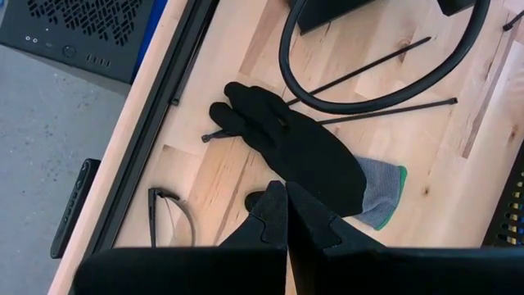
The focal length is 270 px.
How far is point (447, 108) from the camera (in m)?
0.333
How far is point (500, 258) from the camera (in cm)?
3.5
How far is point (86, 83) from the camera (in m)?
1.022
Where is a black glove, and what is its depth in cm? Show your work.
Location: (306, 155)
Endpoints: (225, 94), (363, 197)
Span in the image = sqrt((363 - 225)**2 + (197 - 94)**2) = 172 px
True span ~ 19.6 cm
Depth = focal length * true span / span in the image = 270 * 19.6 / 172 = 30.8 cm
